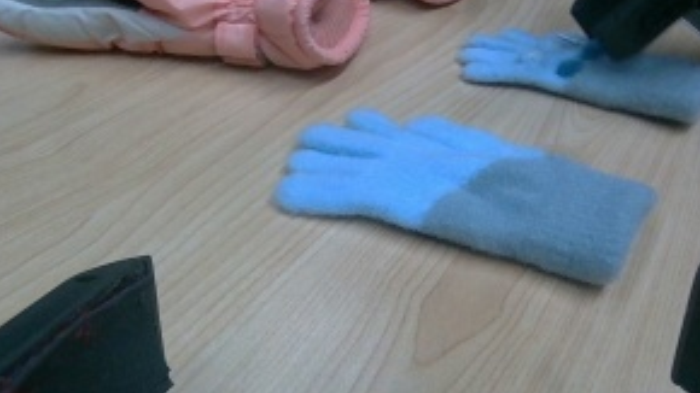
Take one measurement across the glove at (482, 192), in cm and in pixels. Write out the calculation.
Physical size ≈ 12.7 cm
Opposite edges: (298, 150), (637, 229)
Size in pixels = √((637 - 298)² + (229 - 150)²) = 348 px
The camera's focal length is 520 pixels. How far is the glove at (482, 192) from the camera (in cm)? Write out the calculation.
Depth = focal length × physical size / size in pixels = 520 × 12.7 / 348 = 19.0 cm
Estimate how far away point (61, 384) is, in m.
0.06
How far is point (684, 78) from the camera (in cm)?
25.5
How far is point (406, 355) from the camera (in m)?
0.15
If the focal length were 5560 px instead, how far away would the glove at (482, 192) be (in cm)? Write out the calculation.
Depth = focal length × physical size / size in pixels = 5560 × 12.7 / 348 = 202.9 cm
